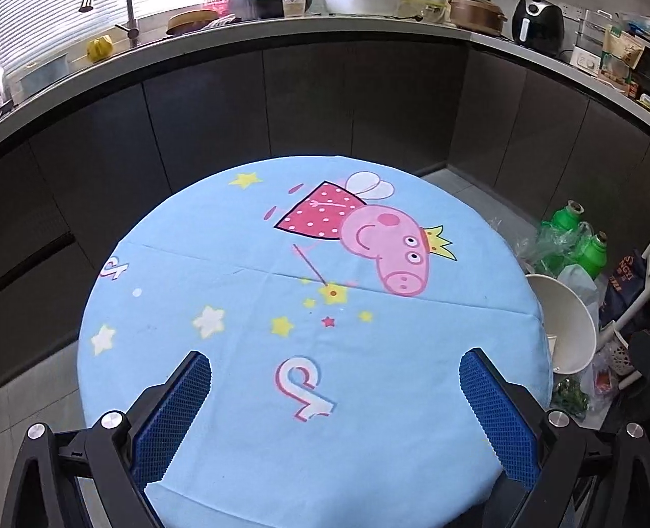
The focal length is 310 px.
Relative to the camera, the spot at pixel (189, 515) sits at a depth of one hundred seventy-one millimetres.
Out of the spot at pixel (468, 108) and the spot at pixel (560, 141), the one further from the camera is the spot at pixel (468, 108).
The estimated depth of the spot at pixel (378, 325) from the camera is three hundred two millimetres.
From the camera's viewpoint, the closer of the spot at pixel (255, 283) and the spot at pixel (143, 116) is the spot at pixel (255, 283).
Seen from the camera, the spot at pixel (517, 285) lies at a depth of three hundred twenty-eight millimetres.
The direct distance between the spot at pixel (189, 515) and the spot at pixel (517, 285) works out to four hundred sixteen millimetres.
